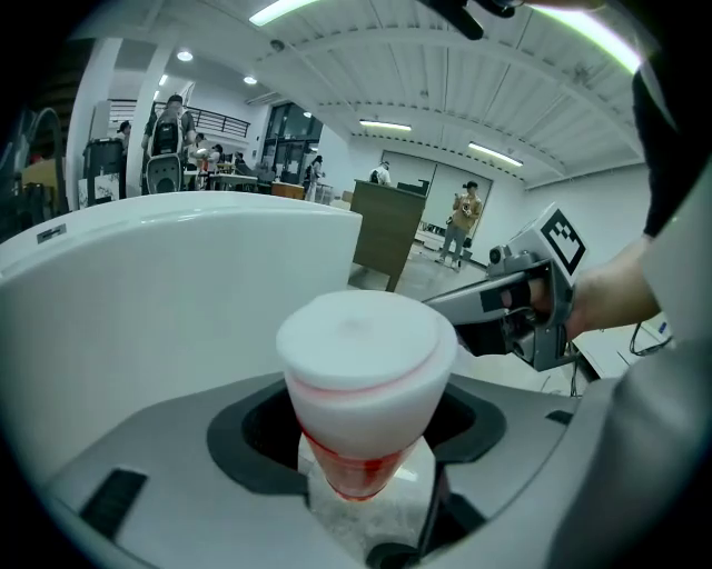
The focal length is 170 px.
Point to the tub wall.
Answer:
[168, 290]

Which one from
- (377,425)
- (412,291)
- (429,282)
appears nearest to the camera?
(377,425)

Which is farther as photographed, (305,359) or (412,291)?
(412,291)

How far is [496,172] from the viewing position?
3.498 meters

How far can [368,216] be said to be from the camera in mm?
1091

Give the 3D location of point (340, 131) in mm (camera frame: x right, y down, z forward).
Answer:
(-536, -4574, 3915)

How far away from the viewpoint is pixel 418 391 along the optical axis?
6.0 cm

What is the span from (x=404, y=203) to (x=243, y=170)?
3.944m

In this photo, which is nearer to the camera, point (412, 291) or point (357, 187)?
point (357, 187)

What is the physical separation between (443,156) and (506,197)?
7.312 feet

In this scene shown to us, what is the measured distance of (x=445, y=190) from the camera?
435.2 centimetres

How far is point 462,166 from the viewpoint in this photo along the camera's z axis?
12.567 ft

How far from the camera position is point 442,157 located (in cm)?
391.9

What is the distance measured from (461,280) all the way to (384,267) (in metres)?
2.044

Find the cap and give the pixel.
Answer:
(366,335)

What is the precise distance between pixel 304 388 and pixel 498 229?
6.054 m

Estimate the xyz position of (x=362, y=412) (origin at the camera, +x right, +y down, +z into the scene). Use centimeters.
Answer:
(0.1, 5.0, 5.8)

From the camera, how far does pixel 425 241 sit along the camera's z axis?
4.711 m

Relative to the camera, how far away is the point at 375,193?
3.344 feet
